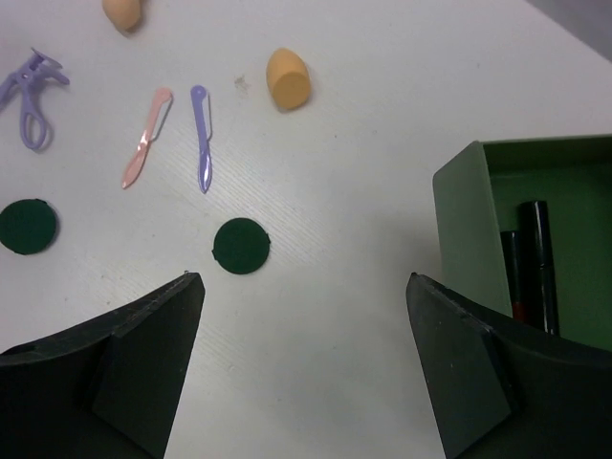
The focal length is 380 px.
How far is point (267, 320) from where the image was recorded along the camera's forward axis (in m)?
0.35

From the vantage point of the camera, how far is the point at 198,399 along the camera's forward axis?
0.34m

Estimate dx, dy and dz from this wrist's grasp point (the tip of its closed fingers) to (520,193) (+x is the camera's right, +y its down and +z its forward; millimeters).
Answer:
(127, -41, 68)

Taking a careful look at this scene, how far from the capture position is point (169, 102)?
367 mm

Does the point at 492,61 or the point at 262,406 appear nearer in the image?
the point at 262,406

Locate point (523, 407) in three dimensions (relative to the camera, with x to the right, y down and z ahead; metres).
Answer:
(0.040, 0.033, 0.068)

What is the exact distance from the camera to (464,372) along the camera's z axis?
3.70 inches

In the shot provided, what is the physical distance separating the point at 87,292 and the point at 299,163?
0.765ft

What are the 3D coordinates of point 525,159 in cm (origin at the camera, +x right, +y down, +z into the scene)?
(11.6, -3.6, 19.4)

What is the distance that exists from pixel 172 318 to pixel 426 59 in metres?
0.37

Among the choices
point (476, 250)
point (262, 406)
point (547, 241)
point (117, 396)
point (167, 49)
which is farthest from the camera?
point (167, 49)

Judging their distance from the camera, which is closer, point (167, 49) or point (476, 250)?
point (476, 250)

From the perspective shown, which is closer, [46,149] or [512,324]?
[512,324]

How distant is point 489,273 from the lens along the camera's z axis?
0.533 ft

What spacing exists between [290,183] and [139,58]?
0.20 meters

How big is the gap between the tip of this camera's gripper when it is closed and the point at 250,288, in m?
0.21

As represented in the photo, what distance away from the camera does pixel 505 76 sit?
1.258ft

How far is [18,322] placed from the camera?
343 mm

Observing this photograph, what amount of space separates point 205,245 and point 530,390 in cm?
32.0

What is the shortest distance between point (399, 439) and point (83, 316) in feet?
1.03

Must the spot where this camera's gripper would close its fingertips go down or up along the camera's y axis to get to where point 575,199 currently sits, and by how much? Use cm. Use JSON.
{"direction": "up", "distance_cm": 3.8}

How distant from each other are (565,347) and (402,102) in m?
0.34

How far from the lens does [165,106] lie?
367 mm

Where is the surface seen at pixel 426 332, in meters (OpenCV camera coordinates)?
(0.041, 0.034, 0.124)

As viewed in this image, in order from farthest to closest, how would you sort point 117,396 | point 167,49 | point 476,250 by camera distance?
point 167,49 > point 476,250 > point 117,396

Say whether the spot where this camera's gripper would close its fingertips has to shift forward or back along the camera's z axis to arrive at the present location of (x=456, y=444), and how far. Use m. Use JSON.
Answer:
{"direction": "back", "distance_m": 0.050}

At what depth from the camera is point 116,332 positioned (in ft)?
0.28
